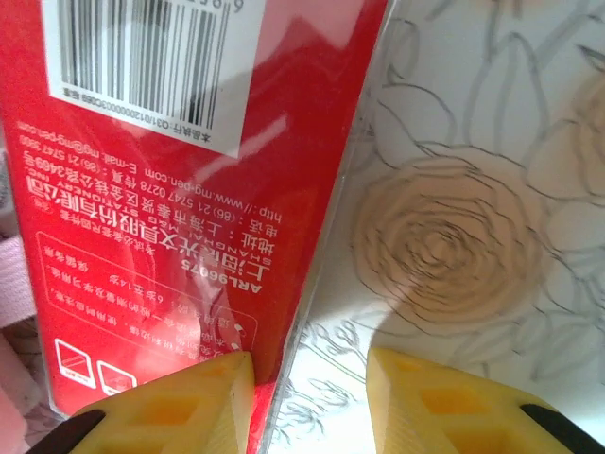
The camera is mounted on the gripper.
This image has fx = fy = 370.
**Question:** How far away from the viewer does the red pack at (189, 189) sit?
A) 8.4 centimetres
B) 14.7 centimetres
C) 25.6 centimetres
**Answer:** A)

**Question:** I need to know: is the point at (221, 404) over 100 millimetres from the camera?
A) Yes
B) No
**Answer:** B)

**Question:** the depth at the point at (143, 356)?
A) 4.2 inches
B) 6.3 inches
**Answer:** A)

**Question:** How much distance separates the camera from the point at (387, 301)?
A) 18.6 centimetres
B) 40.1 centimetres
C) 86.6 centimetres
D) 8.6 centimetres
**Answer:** D)

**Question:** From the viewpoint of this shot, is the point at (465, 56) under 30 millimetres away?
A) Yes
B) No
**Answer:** B)

